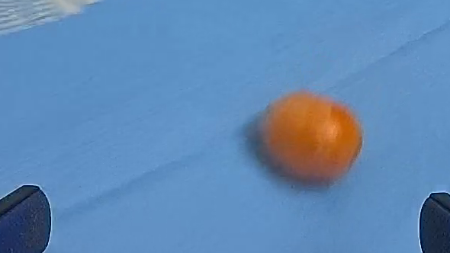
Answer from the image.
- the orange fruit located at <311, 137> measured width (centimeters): 4.2
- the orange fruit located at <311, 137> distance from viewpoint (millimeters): 212
